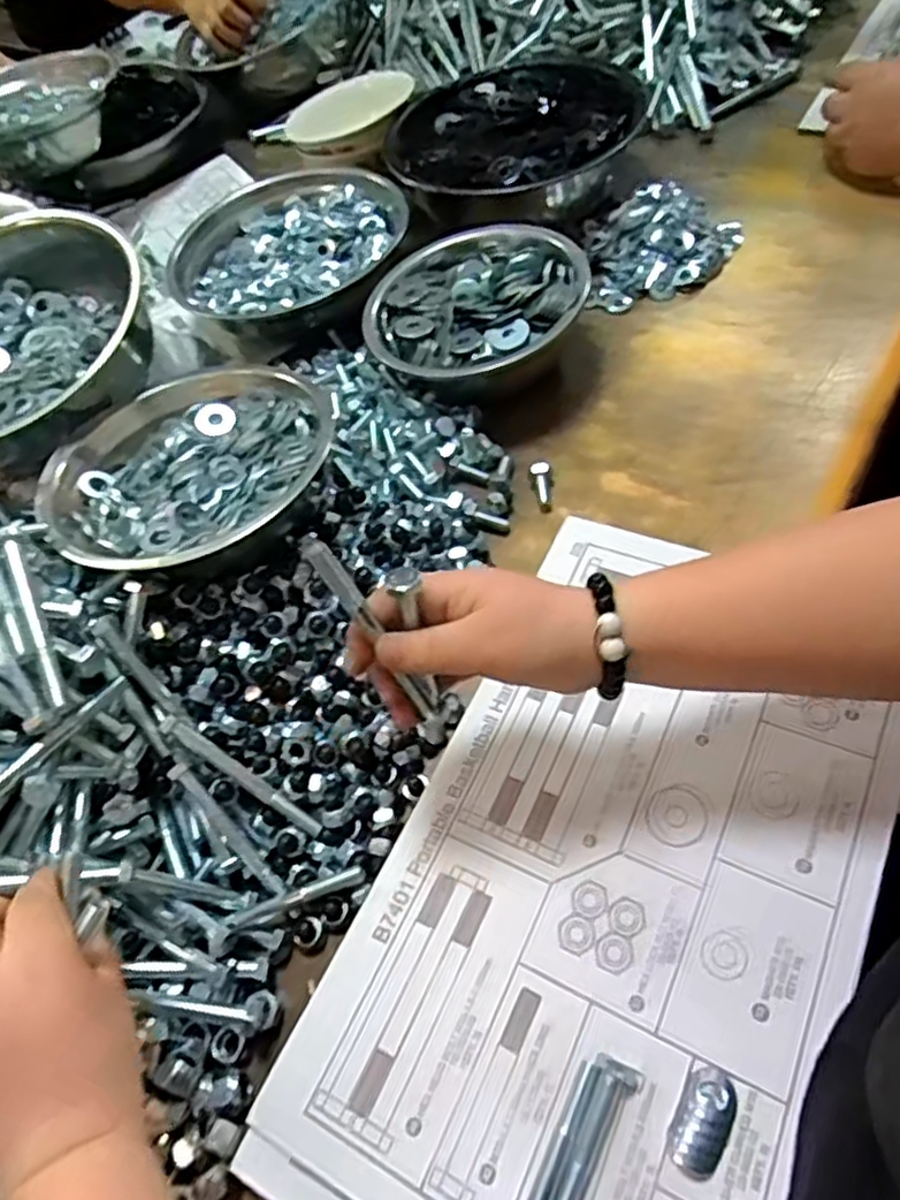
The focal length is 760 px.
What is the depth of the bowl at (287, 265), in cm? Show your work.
Opposite edges: (185, 316), (404, 196)
Physical size ~ 23.3 cm
Size in pixels = sqrt((404 - 185)**2 + (316 - 196)**2) = 250 px
Depth = focal length * physical size / size in pixels = 760 * 23.3 / 250 = 70.8 cm
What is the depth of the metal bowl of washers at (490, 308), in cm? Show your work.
Opposite edges: (364, 308), (584, 308)
Physical size ~ 17.5 cm
Size in pixels = 584 - 364 = 220 px
Depth = focal length * physical size / size in pixels = 760 * 17.5 / 220 = 60.5 cm
